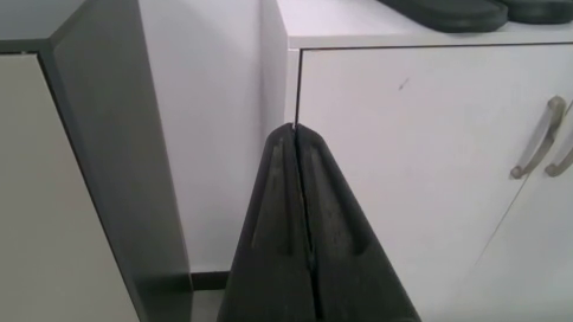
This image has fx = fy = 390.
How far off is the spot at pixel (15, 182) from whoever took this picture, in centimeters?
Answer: 33.1 centimeters
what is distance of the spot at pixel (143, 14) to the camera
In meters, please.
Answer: 0.484 meters
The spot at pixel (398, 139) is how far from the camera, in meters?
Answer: 0.345 meters
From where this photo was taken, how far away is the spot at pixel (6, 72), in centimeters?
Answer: 26.2 centimeters
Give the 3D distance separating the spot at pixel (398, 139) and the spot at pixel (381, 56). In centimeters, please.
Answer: 8.4 centimeters
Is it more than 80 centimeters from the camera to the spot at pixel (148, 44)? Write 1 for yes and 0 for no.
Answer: 0
